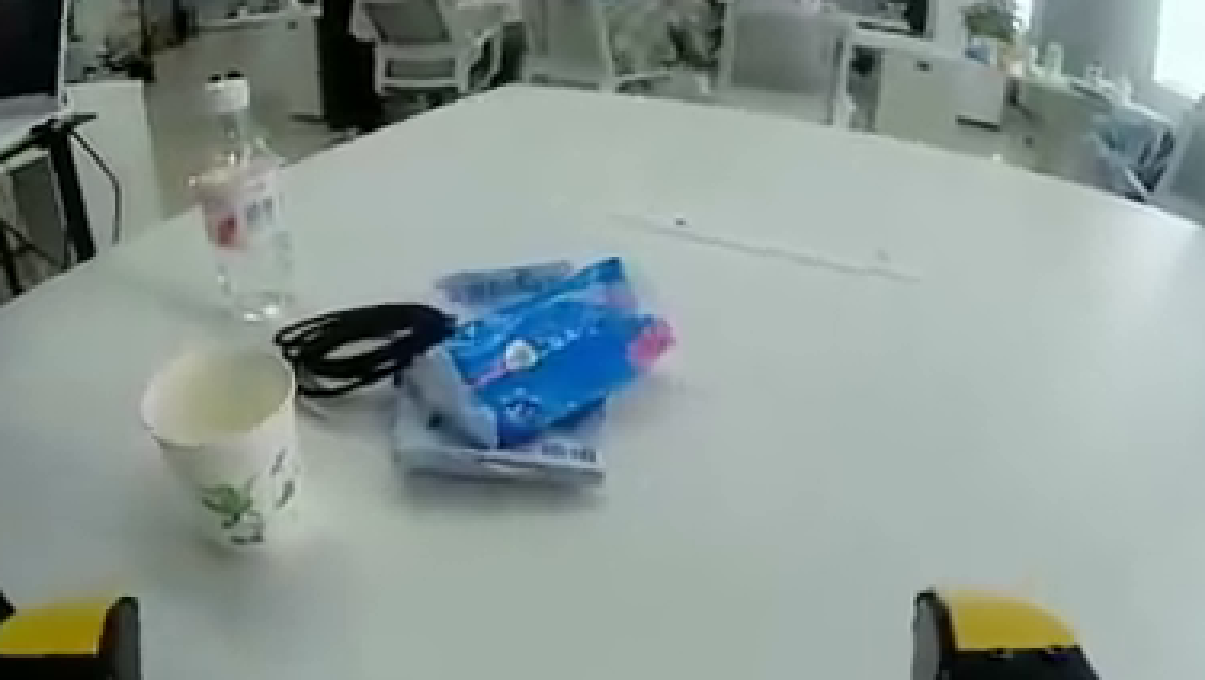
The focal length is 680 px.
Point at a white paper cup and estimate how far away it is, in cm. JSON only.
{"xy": [222, 405], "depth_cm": 29.7}
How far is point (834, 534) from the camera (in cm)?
29.1
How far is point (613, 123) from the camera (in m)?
1.012
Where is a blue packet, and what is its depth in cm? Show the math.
Pixel: (543, 360)
Opposite edges: (435, 412), (639, 311)
Apparent size = sqrt((639 - 435)^2 + (412 - 311)^2) = 228 px
Real size: about 13.2 cm
Distance = focal length * real size / apparent size = 680 * 13.2 / 228 = 39.4 cm
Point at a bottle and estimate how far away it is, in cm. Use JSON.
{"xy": [235, 184], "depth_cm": 43.1}
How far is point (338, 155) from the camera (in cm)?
87.2
